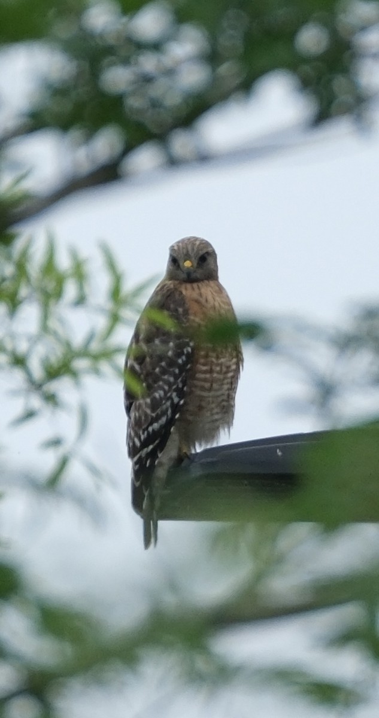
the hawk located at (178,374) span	0.4 metres
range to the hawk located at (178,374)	2.0 metres
